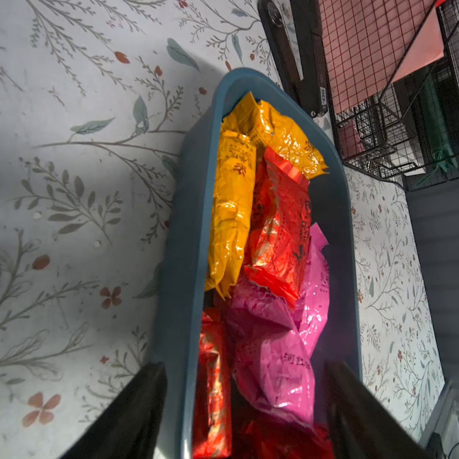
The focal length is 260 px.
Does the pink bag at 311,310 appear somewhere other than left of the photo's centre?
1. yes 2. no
1. yes
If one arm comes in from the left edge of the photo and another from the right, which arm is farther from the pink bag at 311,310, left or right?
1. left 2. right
1. left
